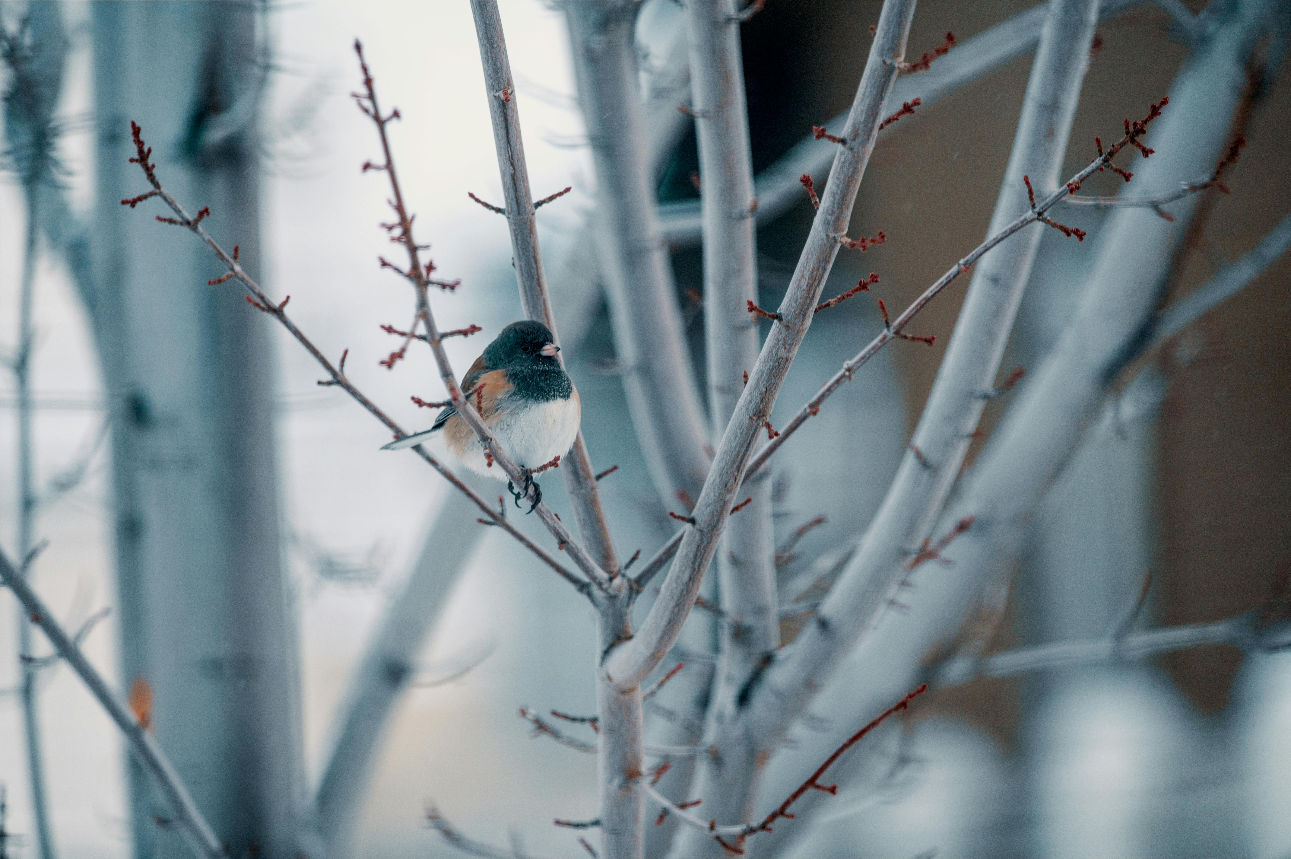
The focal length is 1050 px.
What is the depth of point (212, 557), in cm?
58.9
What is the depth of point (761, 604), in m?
0.543
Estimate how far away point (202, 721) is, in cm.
58.7
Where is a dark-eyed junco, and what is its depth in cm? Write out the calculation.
Position in the image: (511, 404)
Edge pixels: (460, 461), (558, 347)
Apparent span = √((558 − 460)² + (461 − 347)²) = 150 px
Physical span ≈ 7.5 cm
Distance from the camera = focal length × physical span ÷ apparent span = 1050 × 7.5 ÷ 150 = 52.5 cm
